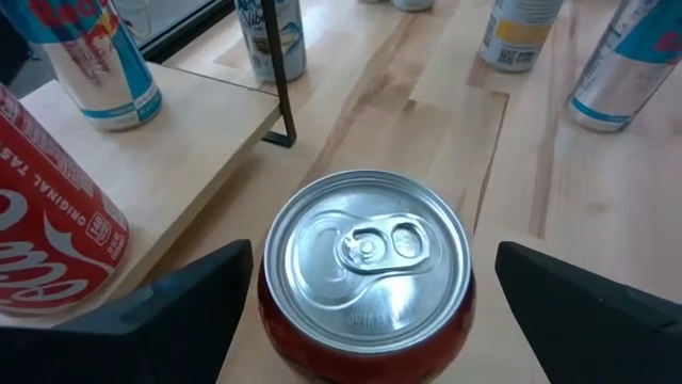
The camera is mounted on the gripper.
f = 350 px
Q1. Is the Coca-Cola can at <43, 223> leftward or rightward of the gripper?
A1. left

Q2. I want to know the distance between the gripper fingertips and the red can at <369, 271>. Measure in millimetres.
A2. approx. 23 mm

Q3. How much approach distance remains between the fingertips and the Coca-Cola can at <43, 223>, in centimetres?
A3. approx. 2.0 cm

